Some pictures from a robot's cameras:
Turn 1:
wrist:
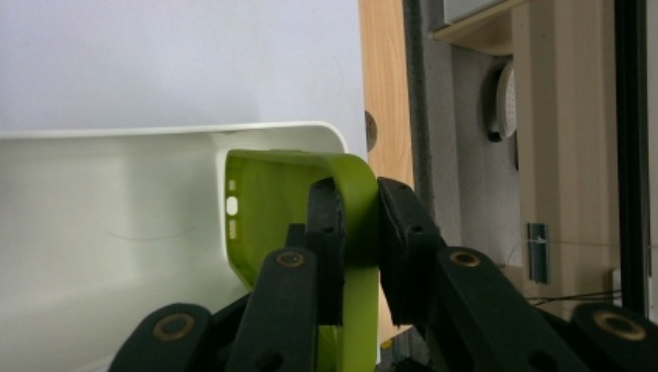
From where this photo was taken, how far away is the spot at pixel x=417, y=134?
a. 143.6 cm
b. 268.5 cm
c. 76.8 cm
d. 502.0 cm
a
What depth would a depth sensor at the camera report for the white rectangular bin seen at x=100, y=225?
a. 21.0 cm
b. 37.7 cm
a
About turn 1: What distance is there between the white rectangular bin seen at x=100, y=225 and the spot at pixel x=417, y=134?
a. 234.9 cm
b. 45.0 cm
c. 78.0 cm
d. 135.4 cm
d
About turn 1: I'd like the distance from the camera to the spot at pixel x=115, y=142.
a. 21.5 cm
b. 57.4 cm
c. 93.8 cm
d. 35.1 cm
a
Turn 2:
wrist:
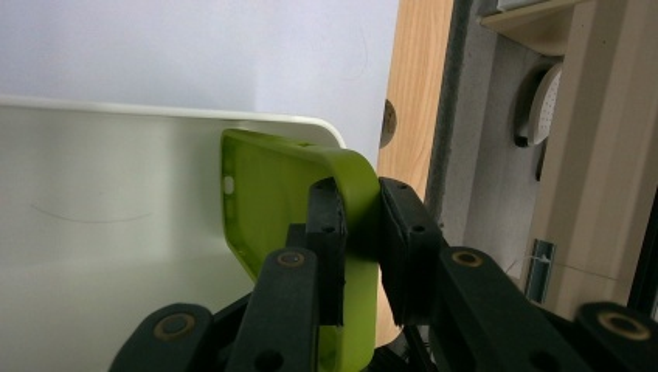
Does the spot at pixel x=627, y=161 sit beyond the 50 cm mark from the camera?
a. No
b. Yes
b
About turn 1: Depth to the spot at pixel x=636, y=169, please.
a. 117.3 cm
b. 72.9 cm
b
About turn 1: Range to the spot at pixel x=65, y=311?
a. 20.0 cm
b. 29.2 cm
a
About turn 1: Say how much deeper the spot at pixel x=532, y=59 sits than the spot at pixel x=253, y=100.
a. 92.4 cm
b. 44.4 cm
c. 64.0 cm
a
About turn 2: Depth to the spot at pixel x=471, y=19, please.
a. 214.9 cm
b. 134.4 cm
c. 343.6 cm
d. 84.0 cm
b
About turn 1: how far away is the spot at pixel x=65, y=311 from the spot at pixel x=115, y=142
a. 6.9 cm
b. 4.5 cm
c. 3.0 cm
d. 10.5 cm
d
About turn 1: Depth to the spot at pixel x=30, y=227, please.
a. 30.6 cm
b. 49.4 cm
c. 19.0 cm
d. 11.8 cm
c
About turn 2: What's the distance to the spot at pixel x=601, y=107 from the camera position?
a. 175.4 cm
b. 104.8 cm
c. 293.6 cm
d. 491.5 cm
b
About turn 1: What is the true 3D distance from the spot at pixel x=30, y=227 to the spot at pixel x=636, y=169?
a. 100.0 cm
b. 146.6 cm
a
